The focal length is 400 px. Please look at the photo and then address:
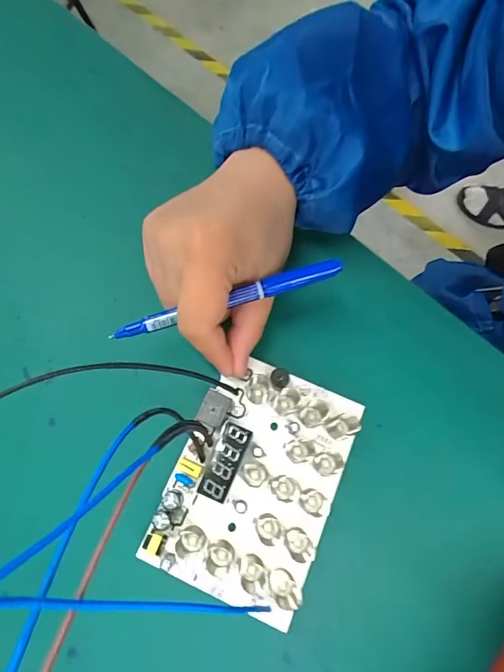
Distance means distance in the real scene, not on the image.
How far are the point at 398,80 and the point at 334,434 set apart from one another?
0.802 feet

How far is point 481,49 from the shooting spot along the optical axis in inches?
9.81

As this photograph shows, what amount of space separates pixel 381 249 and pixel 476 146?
0.930 meters

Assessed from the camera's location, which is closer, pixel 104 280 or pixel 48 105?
pixel 48 105

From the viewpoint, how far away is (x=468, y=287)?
1.548 feet

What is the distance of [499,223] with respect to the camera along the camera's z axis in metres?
1.180

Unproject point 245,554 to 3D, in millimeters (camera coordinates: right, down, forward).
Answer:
(-3, 118, 218)

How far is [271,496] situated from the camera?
22.9cm

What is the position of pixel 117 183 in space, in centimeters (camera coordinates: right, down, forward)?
(-14.2, -16.1, 42.6)

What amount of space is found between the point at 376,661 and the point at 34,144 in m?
0.490

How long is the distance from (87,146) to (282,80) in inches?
9.93

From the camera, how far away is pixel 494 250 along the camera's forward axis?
0.555 meters

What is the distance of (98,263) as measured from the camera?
48.3 cm

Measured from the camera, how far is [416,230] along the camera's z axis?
116.0cm

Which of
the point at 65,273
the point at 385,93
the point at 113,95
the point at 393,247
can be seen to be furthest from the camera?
the point at 393,247

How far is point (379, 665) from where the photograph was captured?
0.211 m

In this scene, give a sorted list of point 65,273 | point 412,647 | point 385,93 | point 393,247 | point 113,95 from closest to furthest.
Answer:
1. point 412,647
2. point 385,93
3. point 113,95
4. point 65,273
5. point 393,247

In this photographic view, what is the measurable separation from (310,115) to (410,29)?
5.53 inches

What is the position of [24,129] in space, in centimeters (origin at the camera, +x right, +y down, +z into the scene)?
(-21.7, -19.7, 38.3)

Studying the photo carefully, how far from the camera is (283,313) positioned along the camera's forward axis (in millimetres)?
261

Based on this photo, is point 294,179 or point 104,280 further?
point 104,280

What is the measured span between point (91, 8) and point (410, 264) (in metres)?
1.245

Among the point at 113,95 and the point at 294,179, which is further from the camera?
the point at 113,95
